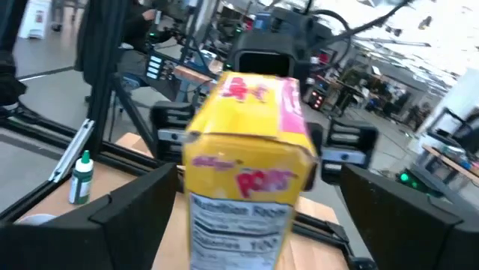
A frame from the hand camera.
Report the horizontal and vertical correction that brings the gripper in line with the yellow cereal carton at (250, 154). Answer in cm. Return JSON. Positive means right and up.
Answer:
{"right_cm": -0.7, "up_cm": 2.4}
